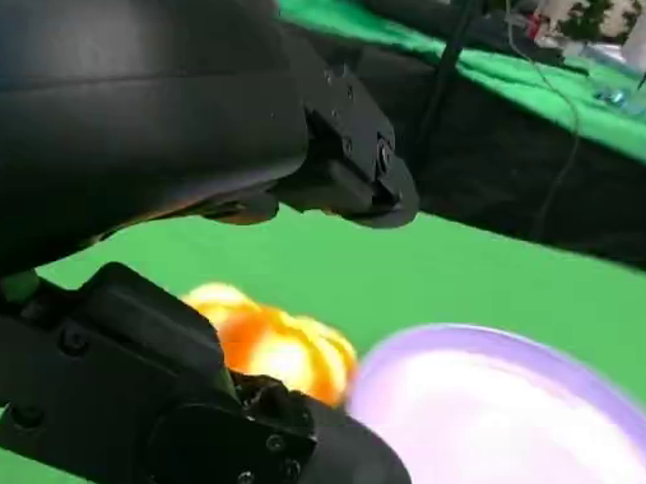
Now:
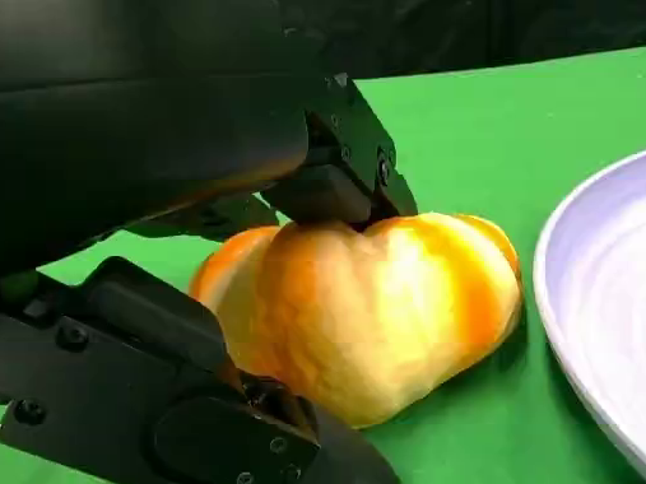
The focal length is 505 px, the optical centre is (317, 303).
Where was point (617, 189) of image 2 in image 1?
[414, 340]
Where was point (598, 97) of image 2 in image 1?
[442, 259]
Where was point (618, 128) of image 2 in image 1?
[442, 288]
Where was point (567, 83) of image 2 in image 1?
[430, 238]
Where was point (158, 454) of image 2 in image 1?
on the gripper
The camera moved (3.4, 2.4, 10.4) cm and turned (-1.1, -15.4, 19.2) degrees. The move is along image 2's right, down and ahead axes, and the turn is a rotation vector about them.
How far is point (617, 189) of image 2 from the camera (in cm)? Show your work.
In image 1: (414, 340)
Lens distortion: small
Corrected for the turn = (414, 340) rotated by (1.1, 15.4, -19.2) degrees = (570, 272)
Shift in y = 272 - 189 = 83 px
Pixels from centre = 272 - 303 = -31 px
Depth = (focal length * move down - pixels from centre * move ahead) / shift = (505 * 2.4 - (-31) * 10.4) / 83 = (1212 - (-322.4)) / 83 = 1534.4 / 83 = 18.5 cm
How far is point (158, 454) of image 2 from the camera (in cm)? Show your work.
In image 1: it moves with the camera, so can't triangulate
Depth by eye ≈ 8.2 cm
